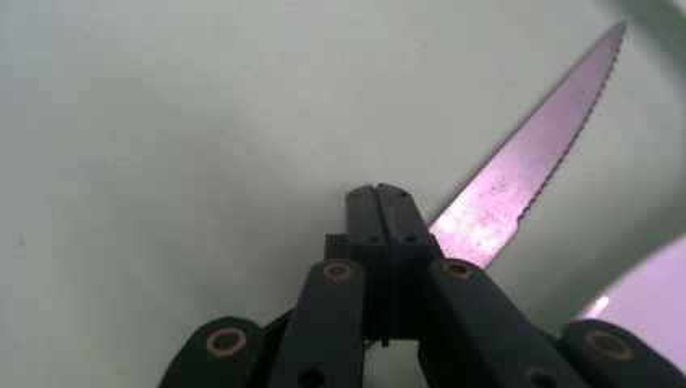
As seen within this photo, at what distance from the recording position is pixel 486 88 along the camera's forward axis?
115 millimetres

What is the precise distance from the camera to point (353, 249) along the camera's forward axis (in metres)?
0.077

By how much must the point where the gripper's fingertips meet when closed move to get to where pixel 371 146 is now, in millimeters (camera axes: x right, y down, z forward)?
(1, -22, 4)

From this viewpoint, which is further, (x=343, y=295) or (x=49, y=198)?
(x=49, y=198)

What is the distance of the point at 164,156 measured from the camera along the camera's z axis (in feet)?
0.394

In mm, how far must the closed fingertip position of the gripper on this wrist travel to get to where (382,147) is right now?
22

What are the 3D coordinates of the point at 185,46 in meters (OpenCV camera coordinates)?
(-0.055, -0.051, 0.122)

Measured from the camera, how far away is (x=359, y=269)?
0.072 metres

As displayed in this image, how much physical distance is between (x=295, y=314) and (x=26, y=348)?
120 mm

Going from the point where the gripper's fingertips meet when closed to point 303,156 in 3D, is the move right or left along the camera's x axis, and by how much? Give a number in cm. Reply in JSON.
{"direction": "left", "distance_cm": 2.2}

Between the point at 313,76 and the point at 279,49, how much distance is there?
0.015m

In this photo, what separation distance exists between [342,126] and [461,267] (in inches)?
2.51

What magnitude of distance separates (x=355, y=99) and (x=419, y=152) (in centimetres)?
2.8

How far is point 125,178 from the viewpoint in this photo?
0.395ft

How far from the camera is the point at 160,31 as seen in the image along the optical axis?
122 millimetres

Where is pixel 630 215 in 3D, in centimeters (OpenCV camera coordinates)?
(9.1, 0.7, 11.0)

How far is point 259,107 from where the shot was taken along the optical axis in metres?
0.119

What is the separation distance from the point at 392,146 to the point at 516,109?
4.2 cm

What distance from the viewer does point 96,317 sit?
11.8 cm

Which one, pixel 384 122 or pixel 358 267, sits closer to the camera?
pixel 358 267

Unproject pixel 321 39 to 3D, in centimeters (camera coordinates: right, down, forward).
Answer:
(-0.7, -5.2, 11.9)

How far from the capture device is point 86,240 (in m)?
0.120

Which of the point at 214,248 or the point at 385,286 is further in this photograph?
the point at 214,248

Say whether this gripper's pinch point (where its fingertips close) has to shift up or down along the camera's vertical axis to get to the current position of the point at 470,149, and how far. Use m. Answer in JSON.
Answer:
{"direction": "up", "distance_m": 0.021}

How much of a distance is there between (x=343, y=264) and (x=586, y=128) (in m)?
0.094
